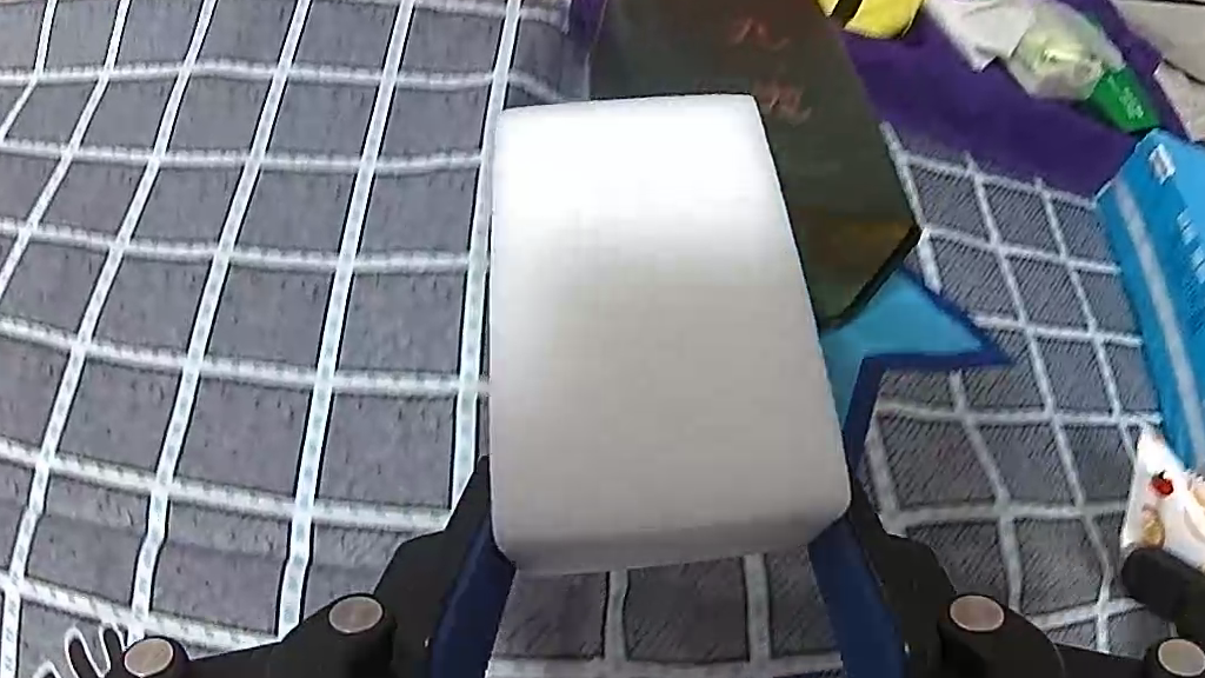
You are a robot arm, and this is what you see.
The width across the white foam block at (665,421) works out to 5 cm.
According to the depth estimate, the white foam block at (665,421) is 10 cm from the camera.
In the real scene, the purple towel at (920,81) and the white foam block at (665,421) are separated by 24 cm, point to point.
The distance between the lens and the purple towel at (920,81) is 29 cm.
